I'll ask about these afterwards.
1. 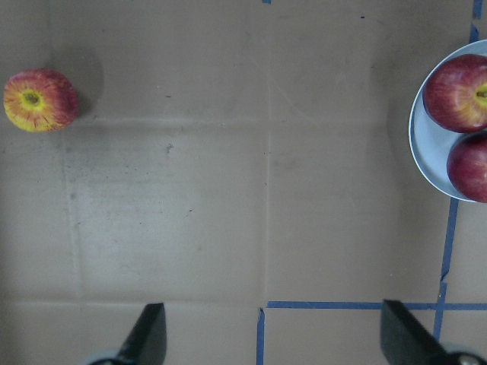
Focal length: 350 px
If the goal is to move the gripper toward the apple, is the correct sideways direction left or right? left
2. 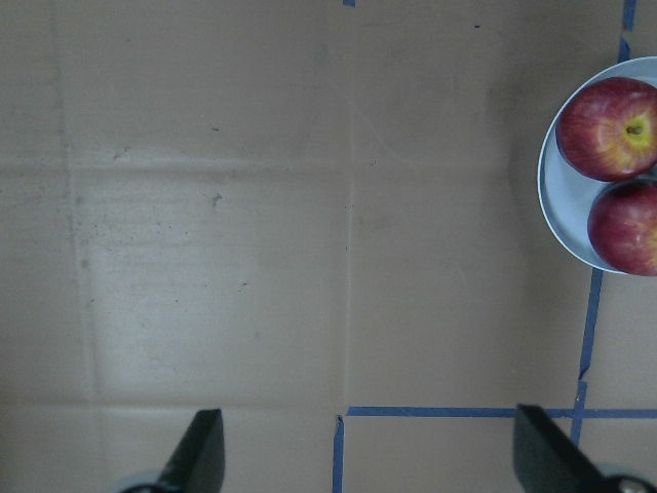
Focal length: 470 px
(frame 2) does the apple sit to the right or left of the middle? right
